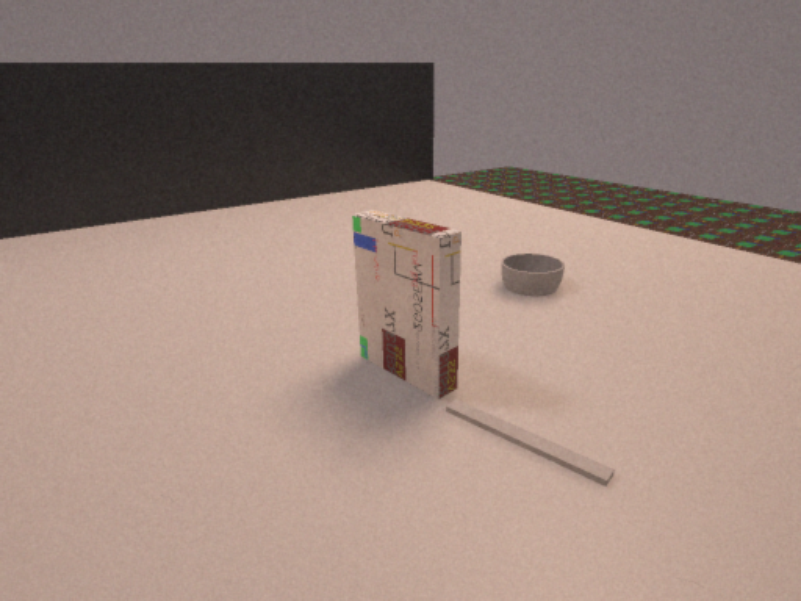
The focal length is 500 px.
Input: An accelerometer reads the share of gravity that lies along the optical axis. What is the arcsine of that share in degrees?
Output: 23°.
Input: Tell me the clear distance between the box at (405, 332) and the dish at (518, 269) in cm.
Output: 15.1 cm.
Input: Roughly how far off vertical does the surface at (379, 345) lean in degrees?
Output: 0°.
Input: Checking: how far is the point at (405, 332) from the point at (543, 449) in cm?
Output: 10.4 cm.
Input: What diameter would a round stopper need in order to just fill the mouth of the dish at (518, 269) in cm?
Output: 5.3 cm.
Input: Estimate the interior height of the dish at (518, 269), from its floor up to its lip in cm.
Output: 2.1 cm.
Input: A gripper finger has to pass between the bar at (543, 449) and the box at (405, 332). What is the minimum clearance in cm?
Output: 1.0 cm.
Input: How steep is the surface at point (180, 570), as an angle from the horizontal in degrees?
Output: 0°.
